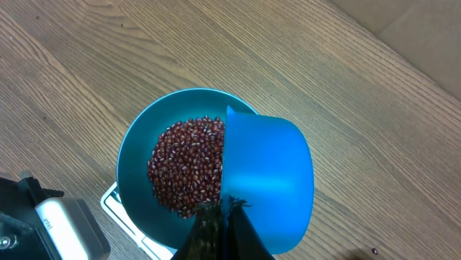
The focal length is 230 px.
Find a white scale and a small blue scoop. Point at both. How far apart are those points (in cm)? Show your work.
White scale: pixel (117, 214), depth ≈ 31.2 cm
Small blue scoop: pixel (268, 170), depth ≈ 10.1 cm
Gap across the image ≈ 19.2 cm
Depth gap = 31.2 − 10.1 = 21.1 cm
Straight-line distance = √(gap across the image² + depth gap²) = √(19.2² + 21.1²) = 28.5 cm
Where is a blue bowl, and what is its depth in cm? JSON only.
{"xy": [189, 103], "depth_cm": 27.5}
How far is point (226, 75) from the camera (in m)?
0.366
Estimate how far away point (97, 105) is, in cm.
35.0
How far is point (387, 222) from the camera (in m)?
0.335
